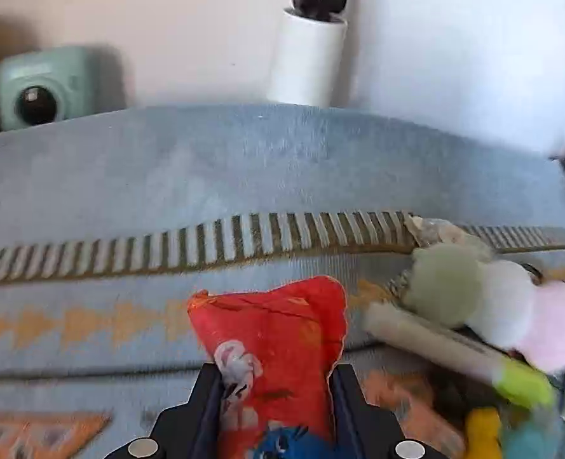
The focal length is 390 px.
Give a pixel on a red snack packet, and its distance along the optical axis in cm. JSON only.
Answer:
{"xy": [271, 322], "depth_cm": 12.4}

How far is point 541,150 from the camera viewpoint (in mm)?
440

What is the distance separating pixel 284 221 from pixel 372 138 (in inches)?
4.48

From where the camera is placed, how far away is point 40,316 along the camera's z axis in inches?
6.55

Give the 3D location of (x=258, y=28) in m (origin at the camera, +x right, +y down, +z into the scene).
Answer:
(-0.018, -0.169, 0.295)

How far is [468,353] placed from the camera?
173 millimetres

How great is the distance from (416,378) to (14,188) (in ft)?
0.898

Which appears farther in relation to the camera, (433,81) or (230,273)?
(433,81)

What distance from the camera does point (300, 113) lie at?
10.43 inches

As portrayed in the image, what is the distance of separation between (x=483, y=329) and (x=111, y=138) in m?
0.255

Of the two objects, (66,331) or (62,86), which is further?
(62,86)

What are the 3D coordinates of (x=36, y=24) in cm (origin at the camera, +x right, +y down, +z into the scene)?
(-19.6, -17.6, 24.2)

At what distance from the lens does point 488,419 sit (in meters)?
0.137

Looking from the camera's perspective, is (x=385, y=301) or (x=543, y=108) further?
(x=543, y=108)

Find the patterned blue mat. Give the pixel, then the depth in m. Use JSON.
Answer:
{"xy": [23, 258], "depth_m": 0.190}

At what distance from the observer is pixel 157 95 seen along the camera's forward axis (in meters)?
0.317

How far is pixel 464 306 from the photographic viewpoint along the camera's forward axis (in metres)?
0.190

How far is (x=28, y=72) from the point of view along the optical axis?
0.751 feet

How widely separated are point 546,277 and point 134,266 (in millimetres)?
302
